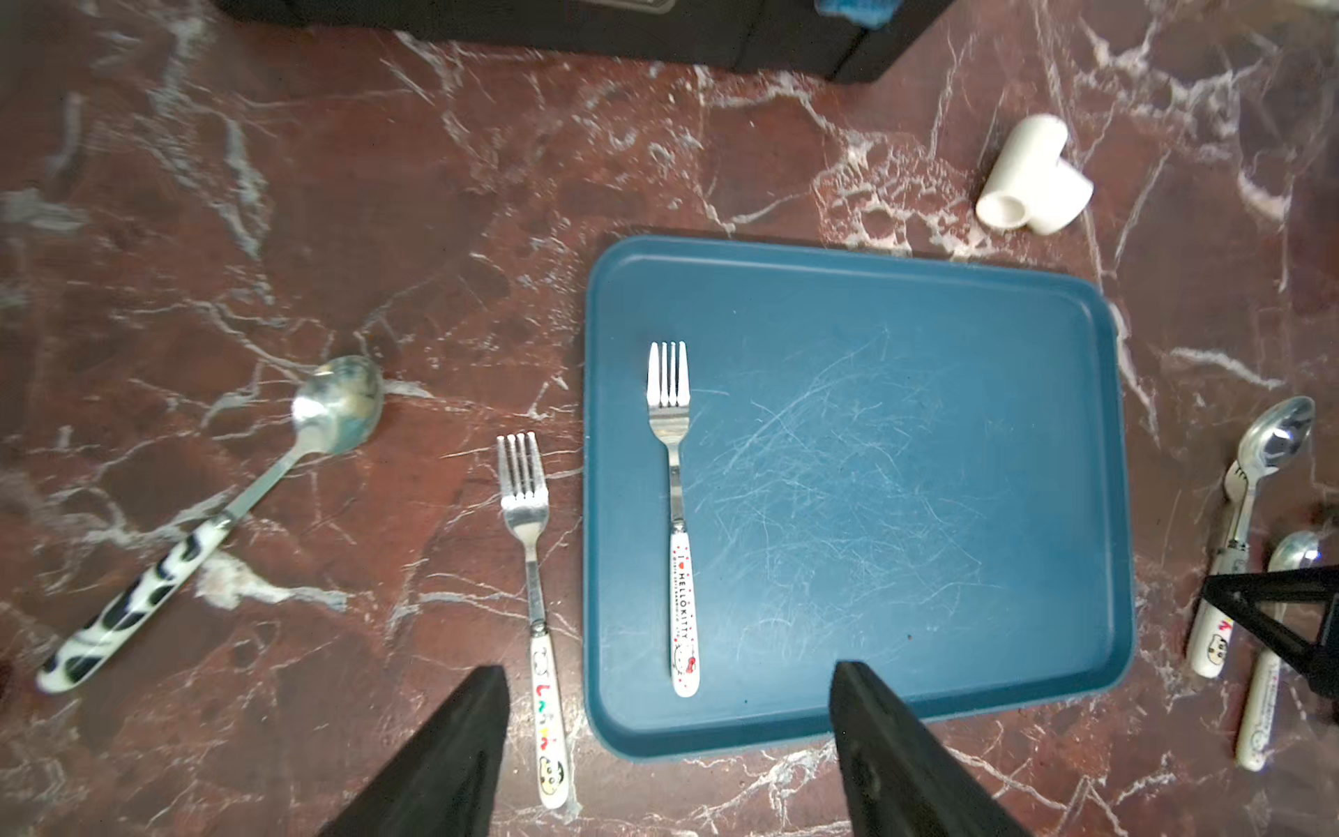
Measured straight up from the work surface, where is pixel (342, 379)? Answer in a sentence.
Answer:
Pixel (342, 379) is 2.8 centimeters above the work surface.
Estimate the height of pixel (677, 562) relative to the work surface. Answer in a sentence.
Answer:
Measured up from the work surface, pixel (677, 562) is at 1.7 centimeters.
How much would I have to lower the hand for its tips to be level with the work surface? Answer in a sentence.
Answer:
The tool tip's height over the work surface is 17.3 centimeters.
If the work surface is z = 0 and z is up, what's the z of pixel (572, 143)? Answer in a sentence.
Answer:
Measured up from the work surface, pixel (572, 143) is at 0.0 centimeters.
